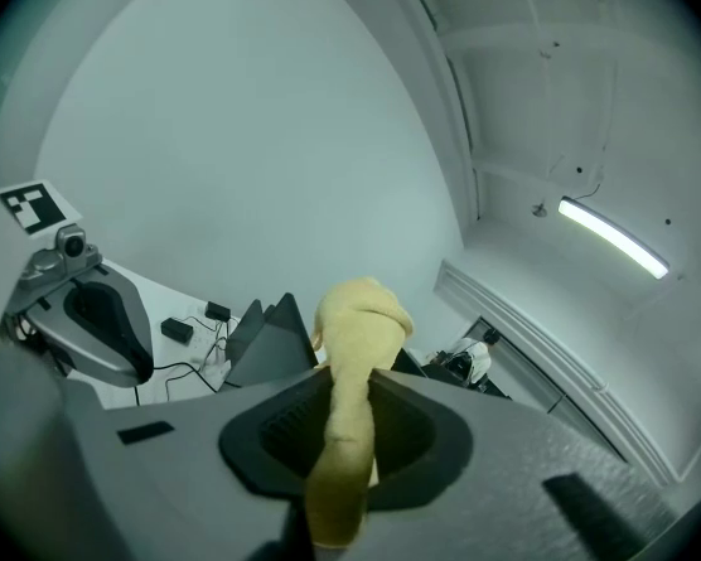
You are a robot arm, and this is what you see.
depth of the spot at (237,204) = 1.03 metres
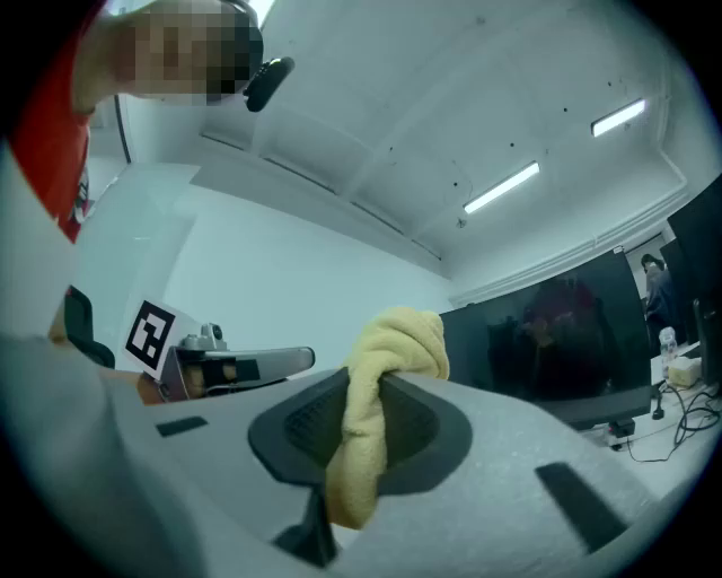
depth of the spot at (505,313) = 0.41 metres
